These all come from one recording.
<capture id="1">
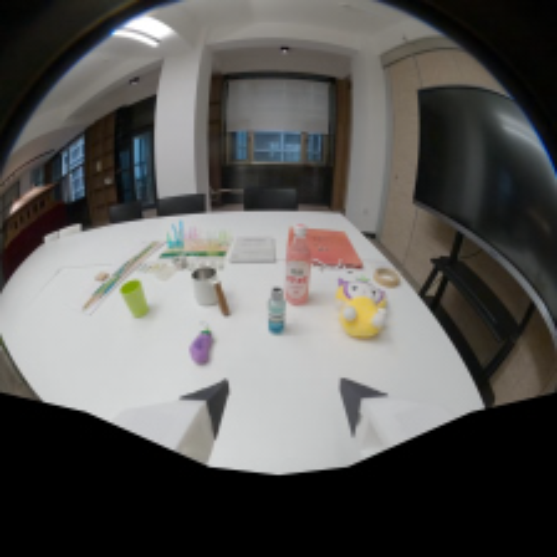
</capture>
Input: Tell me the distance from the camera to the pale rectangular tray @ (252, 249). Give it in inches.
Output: 34.3
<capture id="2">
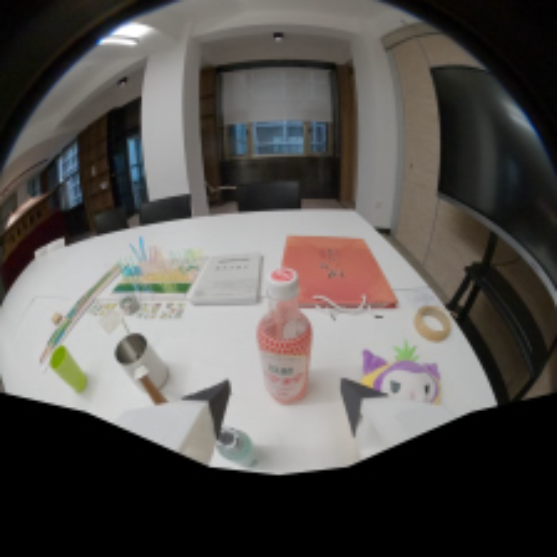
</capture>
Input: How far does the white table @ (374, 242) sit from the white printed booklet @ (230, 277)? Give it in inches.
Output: 22.2
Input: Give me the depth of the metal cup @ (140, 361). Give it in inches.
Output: 10.7
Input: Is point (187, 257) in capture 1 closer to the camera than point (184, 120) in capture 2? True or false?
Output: true
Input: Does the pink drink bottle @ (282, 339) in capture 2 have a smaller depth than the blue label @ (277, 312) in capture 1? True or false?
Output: true
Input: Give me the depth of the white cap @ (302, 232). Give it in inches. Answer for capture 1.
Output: 19.8
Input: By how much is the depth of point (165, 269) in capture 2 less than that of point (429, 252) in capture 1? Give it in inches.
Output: 48.6
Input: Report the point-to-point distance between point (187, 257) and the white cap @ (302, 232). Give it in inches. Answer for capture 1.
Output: 21.6
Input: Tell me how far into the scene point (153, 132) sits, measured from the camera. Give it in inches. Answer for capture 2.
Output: 73.6
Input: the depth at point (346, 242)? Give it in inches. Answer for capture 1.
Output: 38.2
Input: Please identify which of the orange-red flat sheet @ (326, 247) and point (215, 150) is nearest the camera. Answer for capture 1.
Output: orange-red flat sheet @ (326, 247)
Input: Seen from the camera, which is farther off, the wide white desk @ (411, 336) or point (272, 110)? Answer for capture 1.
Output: point (272, 110)
